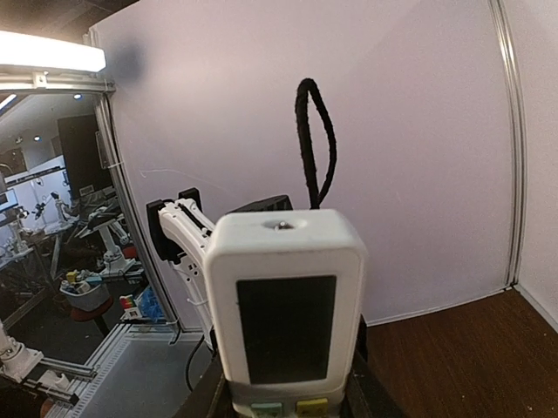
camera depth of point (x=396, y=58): 22 inches
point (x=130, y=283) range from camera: 49 inches
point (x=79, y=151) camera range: 26 inches
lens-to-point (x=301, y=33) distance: 22 inches
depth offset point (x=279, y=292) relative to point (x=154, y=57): -21 inches
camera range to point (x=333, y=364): 3 inches
